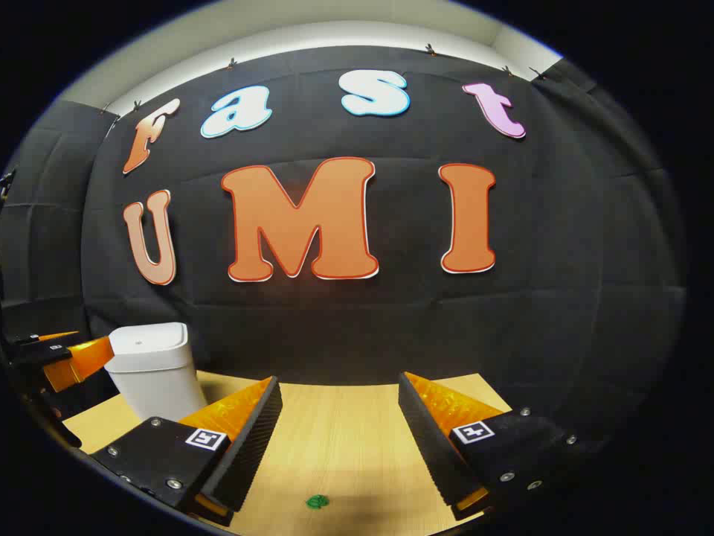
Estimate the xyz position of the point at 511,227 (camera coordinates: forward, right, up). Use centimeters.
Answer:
(62.7, 48.4, 14.5)

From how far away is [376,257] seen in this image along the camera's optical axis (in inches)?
24.37

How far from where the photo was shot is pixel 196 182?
55.5 cm

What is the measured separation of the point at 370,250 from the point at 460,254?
257 mm

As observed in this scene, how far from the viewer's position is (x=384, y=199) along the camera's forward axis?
0.595 meters

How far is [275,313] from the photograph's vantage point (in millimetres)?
626

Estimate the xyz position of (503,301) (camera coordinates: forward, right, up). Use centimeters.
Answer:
(66.6, 47.5, -11.4)

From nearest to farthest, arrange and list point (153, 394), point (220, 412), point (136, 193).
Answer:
point (220, 412) → point (153, 394) → point (136, 193)

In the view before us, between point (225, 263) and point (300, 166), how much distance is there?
0.364m

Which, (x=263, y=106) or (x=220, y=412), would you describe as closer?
(x=220, y=412)

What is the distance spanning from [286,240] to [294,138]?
0.329 metres

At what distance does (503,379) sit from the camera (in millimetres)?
741

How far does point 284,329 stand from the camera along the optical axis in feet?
2.094

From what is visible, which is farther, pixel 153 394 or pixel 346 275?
pixel 346 275

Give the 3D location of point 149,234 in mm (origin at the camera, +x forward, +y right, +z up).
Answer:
(572, -682, 139)

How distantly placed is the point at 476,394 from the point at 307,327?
0.579 m

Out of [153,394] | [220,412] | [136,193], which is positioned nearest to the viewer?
[220,412]

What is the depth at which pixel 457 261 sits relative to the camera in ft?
2.078

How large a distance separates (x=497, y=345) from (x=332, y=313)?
592 mm

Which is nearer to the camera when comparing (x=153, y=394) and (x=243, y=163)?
(x=153, y=394)

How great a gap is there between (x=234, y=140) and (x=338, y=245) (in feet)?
1.574

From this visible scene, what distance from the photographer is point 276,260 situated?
60.0 centimetres

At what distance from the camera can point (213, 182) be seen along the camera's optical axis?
55.8 cm
